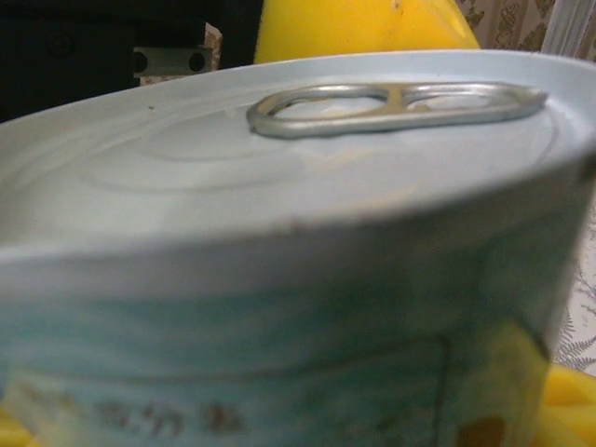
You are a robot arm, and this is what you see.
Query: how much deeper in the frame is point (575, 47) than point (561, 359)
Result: Point (575, 47) is 21.0 cm farther back.
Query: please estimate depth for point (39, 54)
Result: About 7.9 cm.
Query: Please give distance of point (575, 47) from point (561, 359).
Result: ~54.1 cm
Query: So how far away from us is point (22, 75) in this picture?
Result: Close to 7.9 cm.
